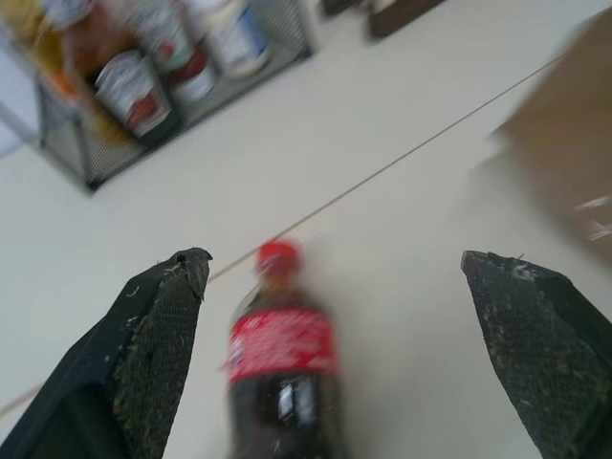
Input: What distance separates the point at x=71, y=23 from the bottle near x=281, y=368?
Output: 0.379 m
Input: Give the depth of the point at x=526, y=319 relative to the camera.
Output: 0.074 m
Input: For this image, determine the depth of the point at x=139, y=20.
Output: 0.341 m
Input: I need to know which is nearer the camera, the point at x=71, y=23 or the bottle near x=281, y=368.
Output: the bottle near x=281, y=368
